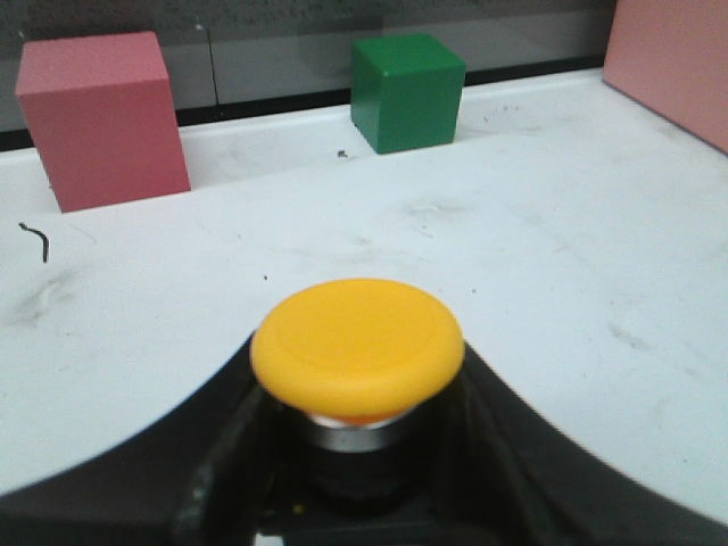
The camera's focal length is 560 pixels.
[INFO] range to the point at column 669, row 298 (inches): 9
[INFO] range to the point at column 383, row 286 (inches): 4
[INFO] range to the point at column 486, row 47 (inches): 15
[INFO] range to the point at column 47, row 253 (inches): 9
